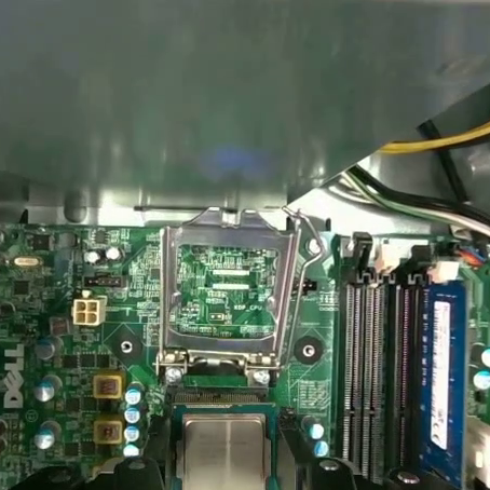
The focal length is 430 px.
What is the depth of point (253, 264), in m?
0.178
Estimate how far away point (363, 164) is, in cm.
18.8
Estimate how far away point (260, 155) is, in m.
0.093
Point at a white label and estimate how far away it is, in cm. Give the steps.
Position in the image: (443, 308)
Opposite edges: (438, 446), (442, 301)
Size in the image = √((442 - 438)² + (446 - 301)²) = 145 px
Real size ≈ 5.4 cm
Depth = focal length · real size / size in the image = 430 · 5.4 / 145 = 16.0 cm
